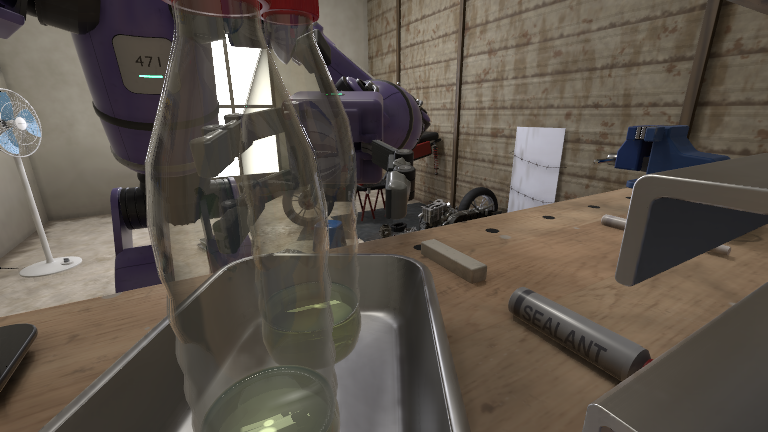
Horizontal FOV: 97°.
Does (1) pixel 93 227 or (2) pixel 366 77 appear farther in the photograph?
(1) pixel 93 227

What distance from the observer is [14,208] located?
9.521 feet

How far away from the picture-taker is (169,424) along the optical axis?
0.574 feet

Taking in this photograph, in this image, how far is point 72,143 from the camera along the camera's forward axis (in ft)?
11.28

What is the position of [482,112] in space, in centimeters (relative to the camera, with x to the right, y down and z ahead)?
(88.4, -92.9, 305.1)

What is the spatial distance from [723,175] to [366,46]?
5.16 metres

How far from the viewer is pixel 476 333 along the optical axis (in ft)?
0.83

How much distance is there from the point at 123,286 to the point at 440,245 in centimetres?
71.9

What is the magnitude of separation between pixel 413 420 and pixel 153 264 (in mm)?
788

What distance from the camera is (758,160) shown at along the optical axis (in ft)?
0.27

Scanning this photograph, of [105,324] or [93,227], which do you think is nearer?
[105,324]

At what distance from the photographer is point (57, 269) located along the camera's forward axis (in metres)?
2.35

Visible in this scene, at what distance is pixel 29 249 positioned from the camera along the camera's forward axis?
9.048 feet

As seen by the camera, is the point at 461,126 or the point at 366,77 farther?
the point at 461,126

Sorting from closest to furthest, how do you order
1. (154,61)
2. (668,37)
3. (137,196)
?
1. (154,61)
2. (137,196)
3. (668,37)

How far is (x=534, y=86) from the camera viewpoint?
2566mm

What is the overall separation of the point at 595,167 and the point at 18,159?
3.77 m

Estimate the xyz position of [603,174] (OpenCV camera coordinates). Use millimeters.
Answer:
(1438, -272, 2227)

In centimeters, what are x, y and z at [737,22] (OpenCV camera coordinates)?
(166.3, -91.0, 159.9)

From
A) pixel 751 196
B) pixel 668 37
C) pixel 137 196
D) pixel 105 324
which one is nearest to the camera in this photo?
pixel 751 196

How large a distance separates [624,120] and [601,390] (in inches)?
94.54

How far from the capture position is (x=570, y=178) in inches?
95.57

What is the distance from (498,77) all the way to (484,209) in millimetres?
1124
